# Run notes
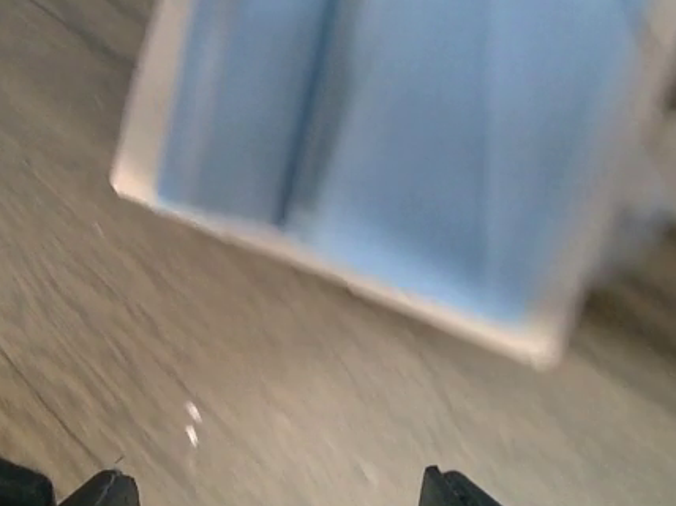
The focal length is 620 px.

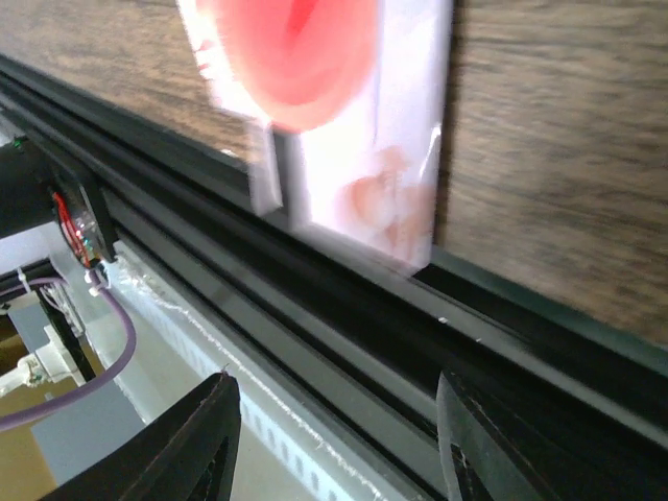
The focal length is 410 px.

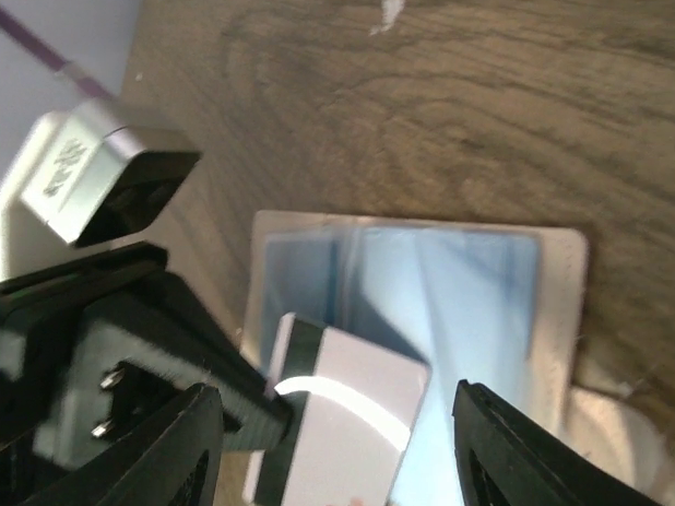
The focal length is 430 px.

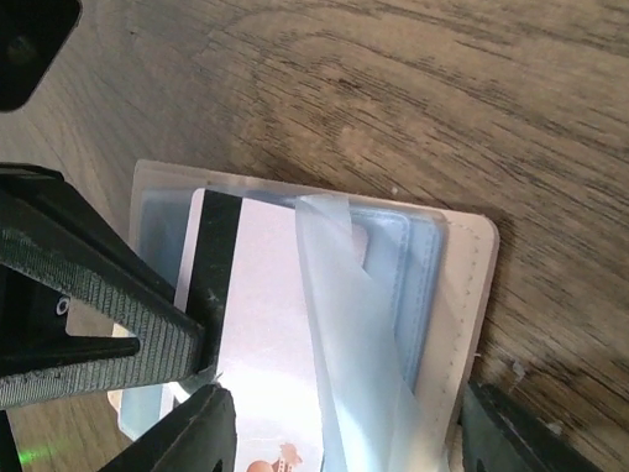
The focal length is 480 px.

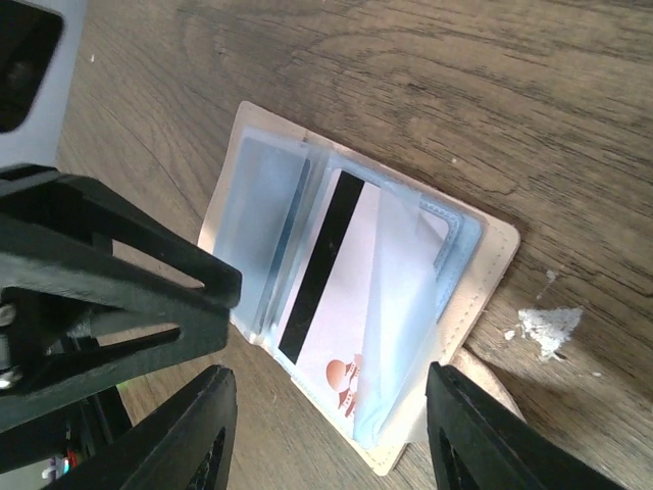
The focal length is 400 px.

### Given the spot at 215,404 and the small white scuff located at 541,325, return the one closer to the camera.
Between the spot at 215,404 and the small white scuff located at 541,325, the lens is nearest to the spot at 215,404.

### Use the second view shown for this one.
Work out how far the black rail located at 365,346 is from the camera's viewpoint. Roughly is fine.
The black rail located at 365,346 appears at a camera distance of 12cm.

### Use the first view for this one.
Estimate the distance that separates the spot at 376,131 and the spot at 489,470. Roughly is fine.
A straight line from the spot at 376,131 to the spot at 489,470 would be 10cm long.

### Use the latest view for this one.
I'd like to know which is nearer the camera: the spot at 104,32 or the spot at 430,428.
When the spot at 104,32 and the spot at 430,428 are compared by distance to the camera, the closer is the spot at 430,428.

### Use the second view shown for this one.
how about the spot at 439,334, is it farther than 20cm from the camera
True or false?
false

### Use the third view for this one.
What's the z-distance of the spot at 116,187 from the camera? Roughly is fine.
The distance between the lens and the spot at 116,187 is 12cm.

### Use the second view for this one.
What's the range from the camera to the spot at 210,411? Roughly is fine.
The spot at 210,411 appears at a camera distance of 8cm.

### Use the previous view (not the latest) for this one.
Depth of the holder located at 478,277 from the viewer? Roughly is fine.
The holder located at 478,277 sits 10cm from the camera.

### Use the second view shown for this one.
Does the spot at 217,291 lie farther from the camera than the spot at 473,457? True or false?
true

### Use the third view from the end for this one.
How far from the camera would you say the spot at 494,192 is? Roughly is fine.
Seen from the camera, the spot at 494,192 lies at a depth of 13cm.

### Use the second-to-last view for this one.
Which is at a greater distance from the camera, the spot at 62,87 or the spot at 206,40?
Ranking the spot at 62,87 and the spot at 206,40 by depth, the farther comes out as the spot at 62,87.

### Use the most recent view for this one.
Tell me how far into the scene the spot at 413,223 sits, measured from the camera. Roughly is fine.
The distance between the lens and the spot at 413,223 is 14cm.

